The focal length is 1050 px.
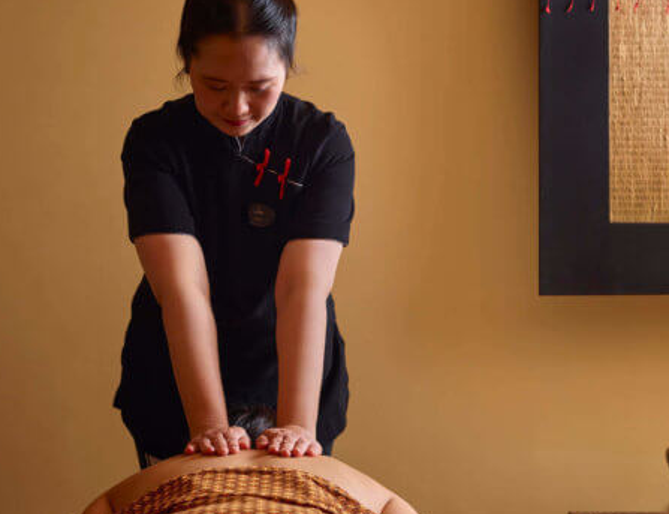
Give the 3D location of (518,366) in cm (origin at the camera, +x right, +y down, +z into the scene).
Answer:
(45, 27, 261)

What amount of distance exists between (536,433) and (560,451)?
73 mm

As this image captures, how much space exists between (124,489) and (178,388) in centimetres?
25

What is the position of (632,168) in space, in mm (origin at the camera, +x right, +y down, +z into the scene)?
(690, -207, 2507)

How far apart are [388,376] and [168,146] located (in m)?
0.99

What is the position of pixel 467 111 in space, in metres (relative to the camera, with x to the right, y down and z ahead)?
(0.32, -0.35, 2.56)

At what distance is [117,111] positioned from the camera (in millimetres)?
2462

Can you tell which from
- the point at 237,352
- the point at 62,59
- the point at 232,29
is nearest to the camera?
the point at 232,29

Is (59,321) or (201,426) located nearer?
(201,426)

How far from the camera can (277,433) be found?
1.58m

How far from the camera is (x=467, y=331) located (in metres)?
2.59

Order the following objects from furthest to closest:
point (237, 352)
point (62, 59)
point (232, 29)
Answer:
point (62, 59), point (237, 352), point (232, 29)

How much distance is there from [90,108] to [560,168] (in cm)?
111

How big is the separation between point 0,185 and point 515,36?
129cm

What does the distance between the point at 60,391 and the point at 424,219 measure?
0.97 m

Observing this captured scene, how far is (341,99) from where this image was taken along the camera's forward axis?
252cm

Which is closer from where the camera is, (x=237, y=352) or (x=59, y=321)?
(x=237, y=352)

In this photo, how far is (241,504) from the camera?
3.99ft

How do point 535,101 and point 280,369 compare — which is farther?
point 535,101

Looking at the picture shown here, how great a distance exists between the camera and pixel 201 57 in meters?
1.65

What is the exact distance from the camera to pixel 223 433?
5.14ft

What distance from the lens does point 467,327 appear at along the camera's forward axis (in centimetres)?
259

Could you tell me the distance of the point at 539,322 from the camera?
8.57ft
